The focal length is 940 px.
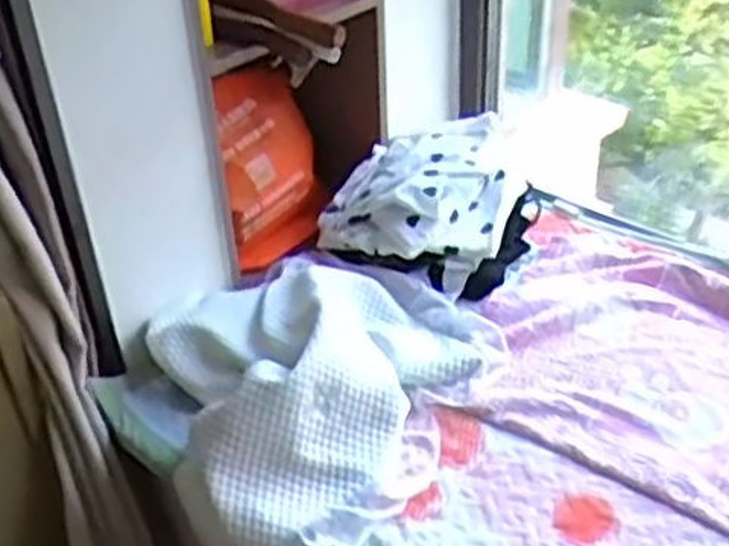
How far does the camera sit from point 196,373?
1.316 metres

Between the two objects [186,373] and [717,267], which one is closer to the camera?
[186,373]

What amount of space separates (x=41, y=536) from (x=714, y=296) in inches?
40.88

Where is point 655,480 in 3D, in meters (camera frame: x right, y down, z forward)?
(0.365, 0.260, 1.159)

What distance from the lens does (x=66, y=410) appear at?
1.241m

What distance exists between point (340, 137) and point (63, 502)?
77.0 centimetres

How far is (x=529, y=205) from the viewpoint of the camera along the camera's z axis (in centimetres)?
170.3

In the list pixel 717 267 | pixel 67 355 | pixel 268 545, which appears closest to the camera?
pixel 268 545

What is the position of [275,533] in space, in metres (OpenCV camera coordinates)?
(-0.104, 0.306, 1.105)

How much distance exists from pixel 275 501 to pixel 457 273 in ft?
1.749

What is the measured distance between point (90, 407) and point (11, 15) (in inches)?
19.65

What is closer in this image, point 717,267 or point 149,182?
point 149,182

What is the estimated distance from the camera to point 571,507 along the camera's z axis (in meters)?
1.139

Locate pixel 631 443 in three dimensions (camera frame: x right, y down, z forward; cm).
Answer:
(34.9, 22.4, 121.5)

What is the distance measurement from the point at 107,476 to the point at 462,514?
0.494 metres

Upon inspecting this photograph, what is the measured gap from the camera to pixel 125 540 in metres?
1.348

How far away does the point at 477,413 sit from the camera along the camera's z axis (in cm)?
128.0

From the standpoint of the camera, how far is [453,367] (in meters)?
1.334

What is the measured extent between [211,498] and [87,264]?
0.348m

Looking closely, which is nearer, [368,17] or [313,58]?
[313,58]

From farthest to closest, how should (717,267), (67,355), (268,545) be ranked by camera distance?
1. (717,267)
2. (67,355)
3. (268,545)

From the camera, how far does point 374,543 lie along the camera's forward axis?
3.615ft

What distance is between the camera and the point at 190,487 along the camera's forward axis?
47.37 inches
